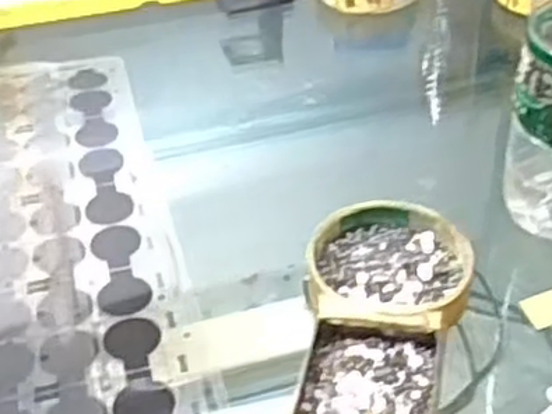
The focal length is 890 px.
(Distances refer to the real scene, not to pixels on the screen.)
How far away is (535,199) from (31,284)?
0.275 m

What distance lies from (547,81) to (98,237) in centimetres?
25.1

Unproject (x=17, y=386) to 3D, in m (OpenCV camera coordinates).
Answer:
(-0.118, 0.082, 0.414)

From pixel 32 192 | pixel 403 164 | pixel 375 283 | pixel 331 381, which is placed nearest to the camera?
pixel 331 381

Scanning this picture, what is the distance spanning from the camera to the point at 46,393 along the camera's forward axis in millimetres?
410

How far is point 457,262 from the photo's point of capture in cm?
45.3

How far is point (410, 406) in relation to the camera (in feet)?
1.261

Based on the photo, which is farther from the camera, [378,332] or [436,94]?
[436,94]

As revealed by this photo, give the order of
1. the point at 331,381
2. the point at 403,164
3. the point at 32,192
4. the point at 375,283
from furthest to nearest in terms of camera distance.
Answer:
the point at 403,164, the point at 32,192, the point at 375,283, the point at 331,381

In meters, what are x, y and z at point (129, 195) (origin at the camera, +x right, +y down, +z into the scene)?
(-0.085, -0.007, 0.522)

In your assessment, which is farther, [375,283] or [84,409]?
[375,283]

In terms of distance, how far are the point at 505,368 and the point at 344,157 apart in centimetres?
29.7

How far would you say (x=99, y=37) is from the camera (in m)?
0.754

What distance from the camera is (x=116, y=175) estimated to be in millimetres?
536

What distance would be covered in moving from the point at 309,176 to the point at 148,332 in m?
0.418

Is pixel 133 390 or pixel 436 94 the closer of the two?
pixel 133 390

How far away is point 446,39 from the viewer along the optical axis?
2.689ft

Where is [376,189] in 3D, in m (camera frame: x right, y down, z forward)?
(0.094, -0.016, 0.821)

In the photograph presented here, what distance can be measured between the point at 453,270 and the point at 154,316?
0.153 metres

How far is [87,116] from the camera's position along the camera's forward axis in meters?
0.586

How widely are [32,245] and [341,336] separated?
180 mm

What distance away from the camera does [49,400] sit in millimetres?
407

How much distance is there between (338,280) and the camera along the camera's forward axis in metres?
0.450
